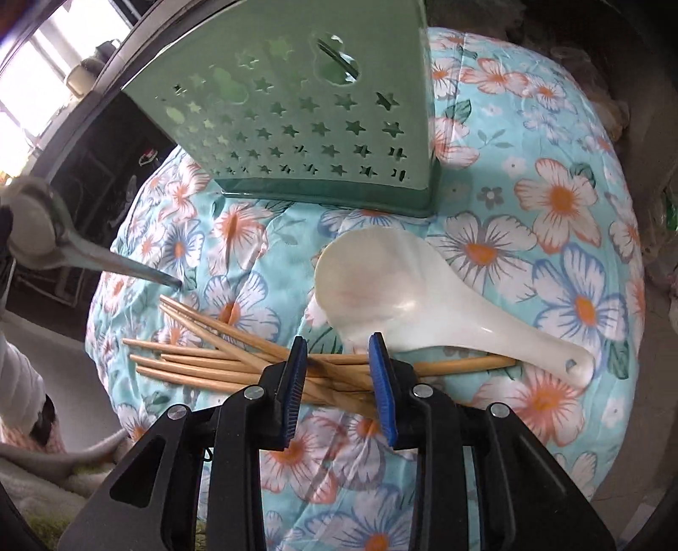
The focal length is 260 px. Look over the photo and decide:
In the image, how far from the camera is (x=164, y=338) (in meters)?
0.178

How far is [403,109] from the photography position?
0.291 ft

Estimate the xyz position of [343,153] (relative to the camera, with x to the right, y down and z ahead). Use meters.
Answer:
(0.004, -0.068, 0.129)

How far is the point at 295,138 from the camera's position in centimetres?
12.8

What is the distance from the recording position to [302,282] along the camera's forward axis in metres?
0.156

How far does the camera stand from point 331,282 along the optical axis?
5.47 inches

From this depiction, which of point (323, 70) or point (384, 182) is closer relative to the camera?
point (323, 70)

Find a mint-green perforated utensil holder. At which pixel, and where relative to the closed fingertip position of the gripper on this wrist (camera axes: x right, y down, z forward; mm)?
(297, 119), offset (-21, -117, -17)

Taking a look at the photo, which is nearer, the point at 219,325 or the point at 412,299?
the point at 412,299

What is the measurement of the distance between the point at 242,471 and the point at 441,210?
0.527ft

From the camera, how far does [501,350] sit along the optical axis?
104mm

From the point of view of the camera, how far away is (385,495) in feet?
0.320

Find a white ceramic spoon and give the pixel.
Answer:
[424,305]

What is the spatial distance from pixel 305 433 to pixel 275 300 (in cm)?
8.1

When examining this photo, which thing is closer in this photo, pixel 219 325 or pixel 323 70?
pixel 323 70

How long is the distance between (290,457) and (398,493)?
2.46 inches

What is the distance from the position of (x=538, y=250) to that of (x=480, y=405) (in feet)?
0.295

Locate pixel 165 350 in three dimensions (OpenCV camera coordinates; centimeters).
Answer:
(-13.8, 5.7, 17.2)

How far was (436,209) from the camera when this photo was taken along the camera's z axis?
15.0 cm
